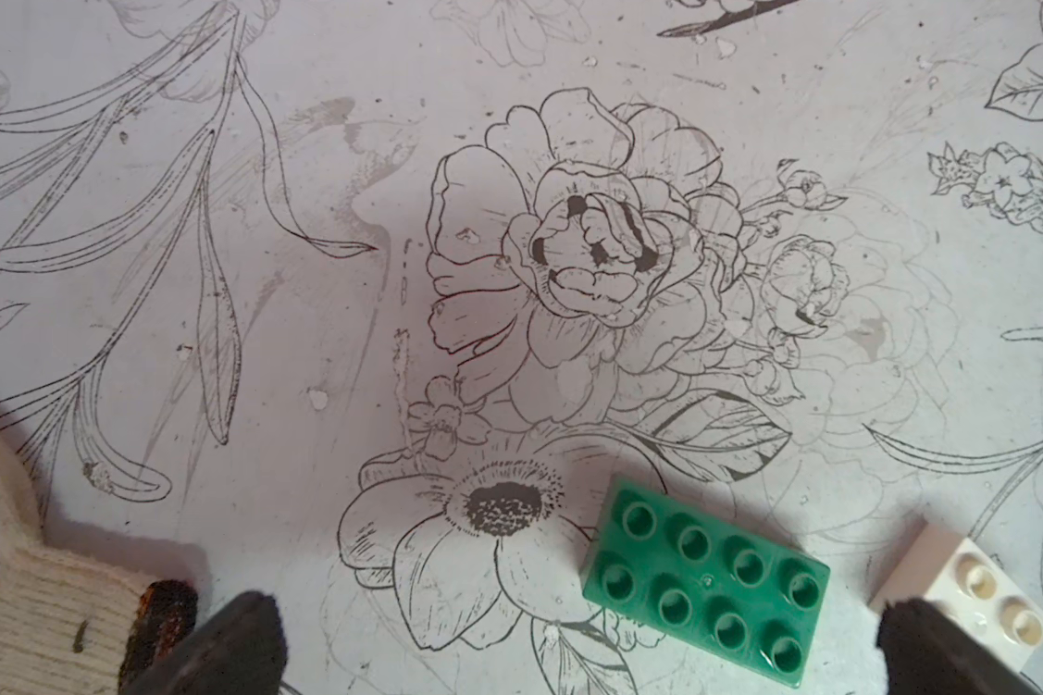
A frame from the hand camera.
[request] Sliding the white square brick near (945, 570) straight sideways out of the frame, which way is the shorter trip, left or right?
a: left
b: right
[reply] b: right
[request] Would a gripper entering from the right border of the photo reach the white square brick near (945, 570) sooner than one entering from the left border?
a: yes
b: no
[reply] a: yes
